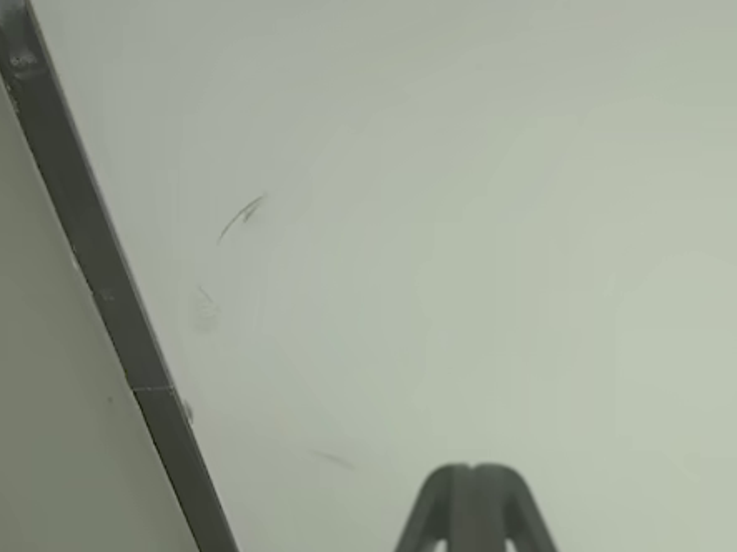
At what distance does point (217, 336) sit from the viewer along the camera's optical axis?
0.838 m

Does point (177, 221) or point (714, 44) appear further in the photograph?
point (177, 221)

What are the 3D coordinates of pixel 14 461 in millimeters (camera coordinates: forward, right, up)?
(708, -296, -157)

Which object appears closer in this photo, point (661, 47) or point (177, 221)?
point (661, 47)

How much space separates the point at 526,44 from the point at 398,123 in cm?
12.1

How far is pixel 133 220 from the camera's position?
812mm

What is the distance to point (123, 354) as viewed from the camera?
0.869 meters

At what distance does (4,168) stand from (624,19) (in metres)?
0.523

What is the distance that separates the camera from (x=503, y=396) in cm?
77.5

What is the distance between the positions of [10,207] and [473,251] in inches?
15.66

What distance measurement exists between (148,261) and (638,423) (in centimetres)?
49.2

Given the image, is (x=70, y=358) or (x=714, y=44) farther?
(x=70, y=358)

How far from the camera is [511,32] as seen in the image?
657mm

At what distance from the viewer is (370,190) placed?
73.6cm

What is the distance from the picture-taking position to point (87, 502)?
785 mm

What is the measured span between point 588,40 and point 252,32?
0.879 feet

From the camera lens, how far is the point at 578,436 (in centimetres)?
76.6

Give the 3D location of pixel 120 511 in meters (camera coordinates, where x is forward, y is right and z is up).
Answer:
(0.831, -0.250, -0.237)

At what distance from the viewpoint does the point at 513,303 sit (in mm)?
737

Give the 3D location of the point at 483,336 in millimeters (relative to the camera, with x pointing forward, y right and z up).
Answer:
(756, 107, -56)

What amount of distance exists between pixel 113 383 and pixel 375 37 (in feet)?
1.411
